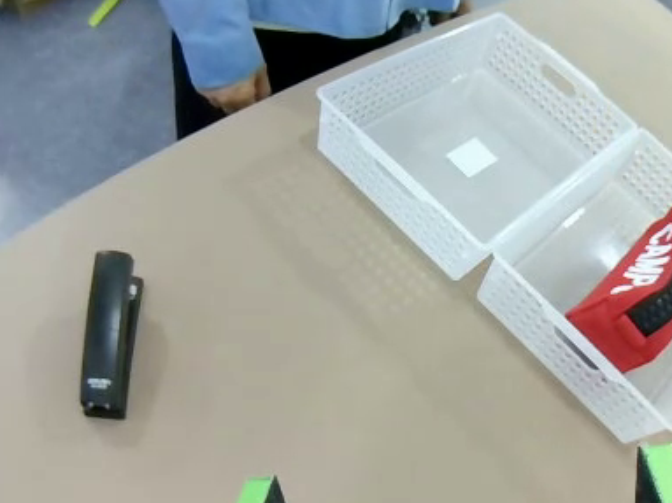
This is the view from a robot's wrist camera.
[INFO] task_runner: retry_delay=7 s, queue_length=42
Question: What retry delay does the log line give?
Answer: 7 s

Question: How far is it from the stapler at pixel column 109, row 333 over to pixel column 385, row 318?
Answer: about 9.0 in

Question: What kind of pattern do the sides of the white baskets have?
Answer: Their sides are covered in rows of small holes.

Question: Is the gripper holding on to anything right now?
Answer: No, nothing.

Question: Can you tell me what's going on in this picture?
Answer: A black stapler and two white plastic baskets, one with a red item inside, sit on a beige table while a person stands beside it.

